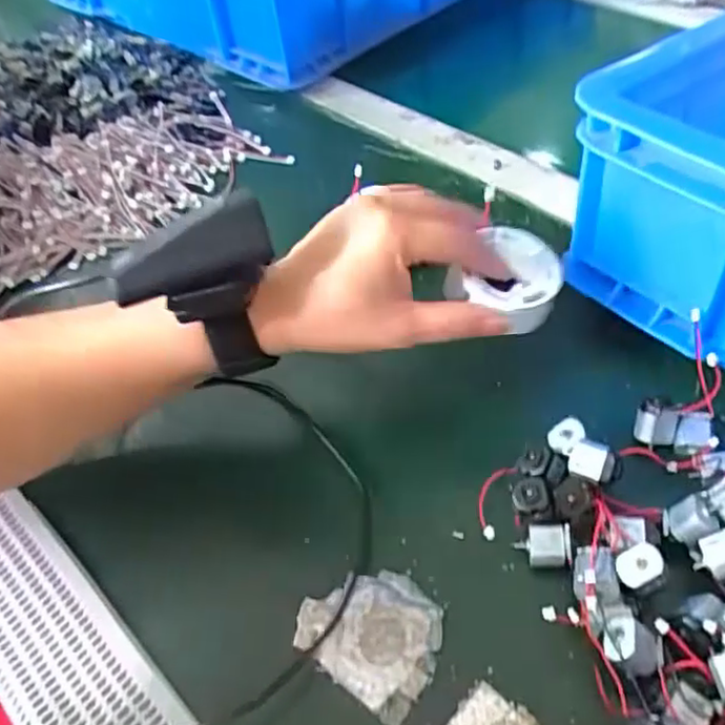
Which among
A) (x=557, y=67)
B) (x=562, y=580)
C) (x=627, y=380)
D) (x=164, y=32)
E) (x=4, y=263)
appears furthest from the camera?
(x=557, y=67)

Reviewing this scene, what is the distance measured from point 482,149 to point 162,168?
25.6cm

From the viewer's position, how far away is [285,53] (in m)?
0.625

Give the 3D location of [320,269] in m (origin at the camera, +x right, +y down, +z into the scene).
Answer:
(-0.018, -0.043, 0.321)

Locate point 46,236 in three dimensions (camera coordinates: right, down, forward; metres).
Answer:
(-0.230, -0.093, 0.526)

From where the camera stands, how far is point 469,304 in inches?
13.25

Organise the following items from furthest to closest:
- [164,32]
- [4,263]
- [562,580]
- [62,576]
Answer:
[164,32]
[4,263]
[62,576]
[562,580]

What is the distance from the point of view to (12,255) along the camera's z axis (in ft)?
1.717

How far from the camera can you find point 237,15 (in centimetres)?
61.7

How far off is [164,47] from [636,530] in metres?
0.638

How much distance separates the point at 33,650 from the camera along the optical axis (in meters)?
0.346

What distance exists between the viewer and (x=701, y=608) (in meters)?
0.293

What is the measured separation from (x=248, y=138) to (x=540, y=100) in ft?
1.516

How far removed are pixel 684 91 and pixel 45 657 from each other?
43.3 centimetres

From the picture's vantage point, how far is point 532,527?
33.3 centimetres

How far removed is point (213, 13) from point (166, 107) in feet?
0.351

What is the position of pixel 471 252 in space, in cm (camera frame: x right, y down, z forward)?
(5.3, -5.3, 32.9)

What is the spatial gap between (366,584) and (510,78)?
71.9 cm

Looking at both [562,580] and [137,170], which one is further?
[137,170]

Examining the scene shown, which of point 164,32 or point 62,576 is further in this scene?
point 164,32

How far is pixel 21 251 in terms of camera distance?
52.3 centimetres

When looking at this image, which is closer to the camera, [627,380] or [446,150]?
[627,380]

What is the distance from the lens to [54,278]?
519 millimetres
